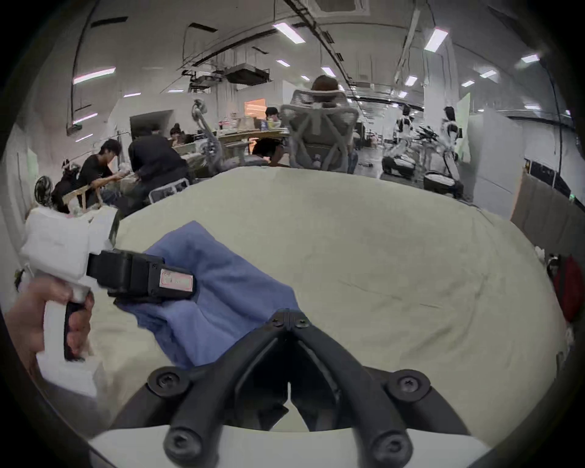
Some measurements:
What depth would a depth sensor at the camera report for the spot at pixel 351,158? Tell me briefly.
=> 141cm from the camera.
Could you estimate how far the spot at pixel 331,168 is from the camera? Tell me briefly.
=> Roughly 127cm.
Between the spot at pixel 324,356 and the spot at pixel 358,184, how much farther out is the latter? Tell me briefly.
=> 71cm behind.
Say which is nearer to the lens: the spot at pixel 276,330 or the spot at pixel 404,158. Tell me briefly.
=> It's the spot at pixel 276,330.
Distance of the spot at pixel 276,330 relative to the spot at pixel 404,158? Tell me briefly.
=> Estimated: 407cm.
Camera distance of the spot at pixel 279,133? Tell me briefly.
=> The camera is 175cm from the spot at pixel 279,133.
